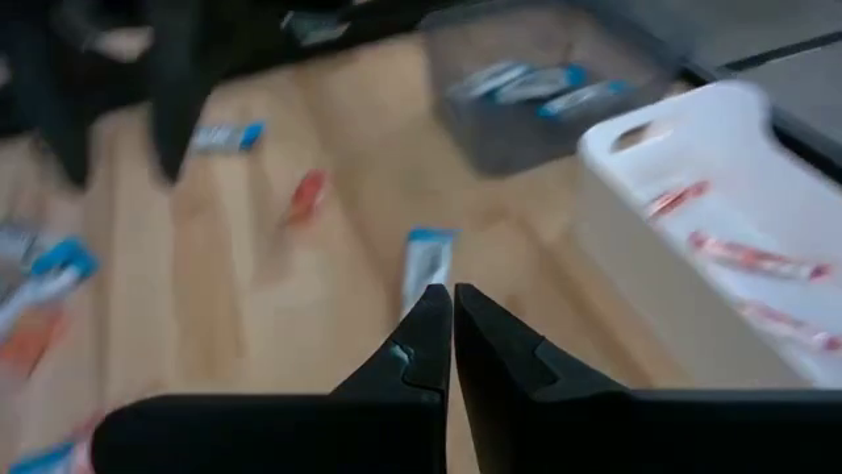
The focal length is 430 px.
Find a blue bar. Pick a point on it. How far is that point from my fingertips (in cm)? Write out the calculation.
Where the fingertips would meet: pixel (460, 307), depth ≈ 10.9 cm
Blue bar: pixel (428, 263), depth ≈ 29.5 cm
Ahead = object depth - fingertip depth = 29.5 - 10.9 = 18.6 cm
Right of the fingertips ≈ -0.4 cm
Down from the fingertips ≈ 0.2 cm
Straight-line distance = √(ahead² + right² + down²) = √(18.6² + (-0.4)² + 0.2²) = 18.6 cm
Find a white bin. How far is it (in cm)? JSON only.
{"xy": [711, 224], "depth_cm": 30.8}
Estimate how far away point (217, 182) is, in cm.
37.2
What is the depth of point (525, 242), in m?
0.315
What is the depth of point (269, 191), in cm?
36.2
